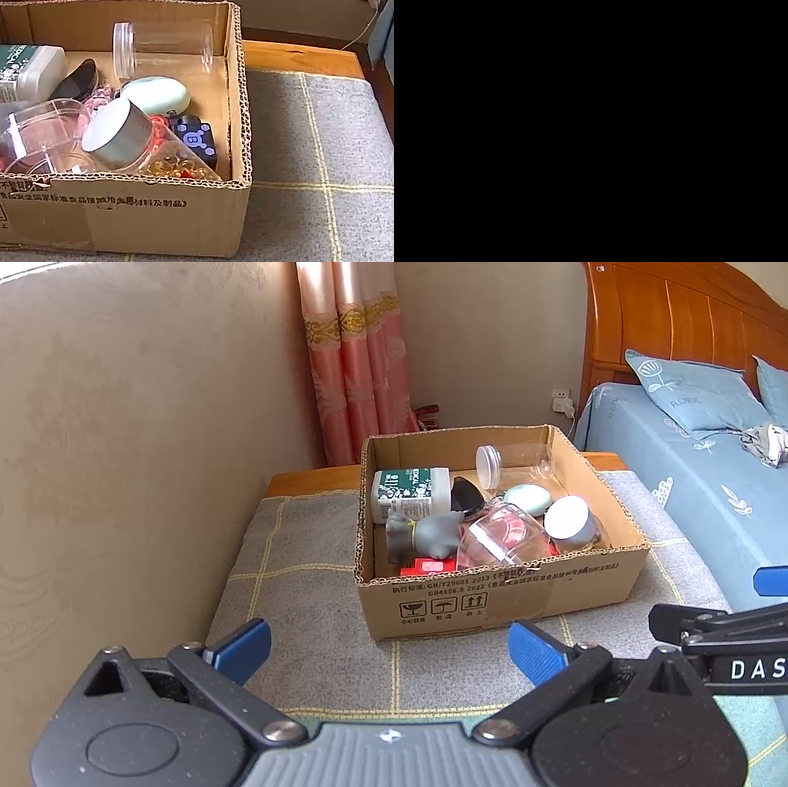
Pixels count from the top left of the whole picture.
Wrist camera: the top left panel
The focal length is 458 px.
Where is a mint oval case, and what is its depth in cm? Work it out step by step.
Position in the image: (156, 95)
Edges: (120, 95), (190, 95)
Size in the image = 190 - 120 = 70 px
Physical size: about 5.8 cm
Depth = focal length * physical size / size in the image = 458 * 5.8 / 70 = 37.9 cm
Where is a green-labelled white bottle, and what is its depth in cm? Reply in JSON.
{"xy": [11, 72], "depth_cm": 36.1}
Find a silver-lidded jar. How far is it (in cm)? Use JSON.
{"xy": [118, 134], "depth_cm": 24.5}
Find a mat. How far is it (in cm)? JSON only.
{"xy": [302, 237], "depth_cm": 32.3}
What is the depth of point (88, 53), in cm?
46.7
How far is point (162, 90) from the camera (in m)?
0.374
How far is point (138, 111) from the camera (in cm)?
25.5
